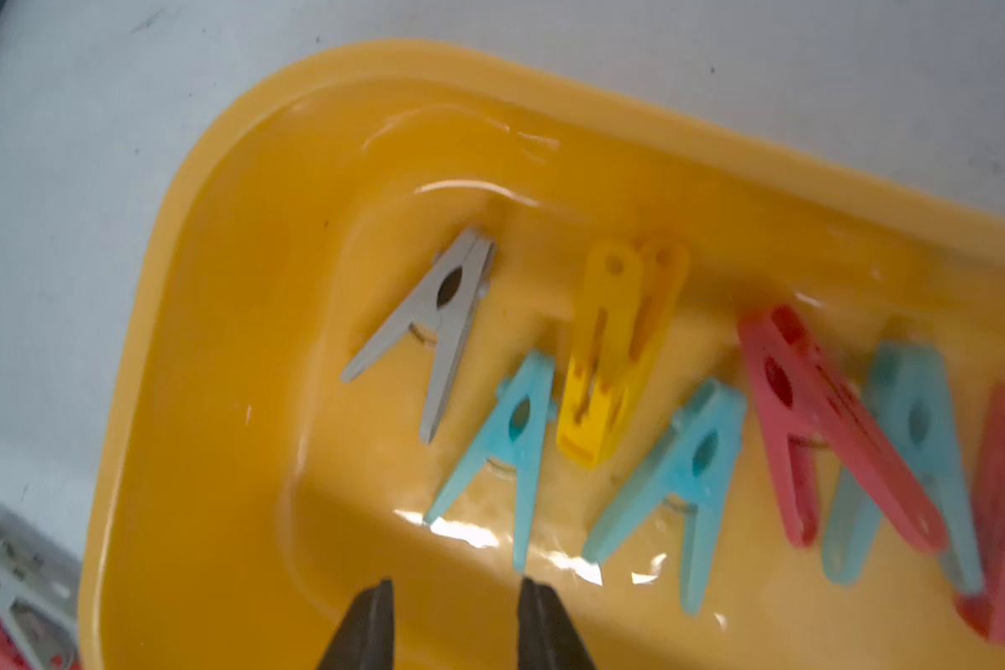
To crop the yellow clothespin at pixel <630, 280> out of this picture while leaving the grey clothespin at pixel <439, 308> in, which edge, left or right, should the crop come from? Right.
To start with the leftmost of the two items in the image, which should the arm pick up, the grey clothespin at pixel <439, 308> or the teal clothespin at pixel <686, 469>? The grey clothespin.
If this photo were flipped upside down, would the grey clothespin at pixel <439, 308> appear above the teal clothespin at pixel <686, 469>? No.
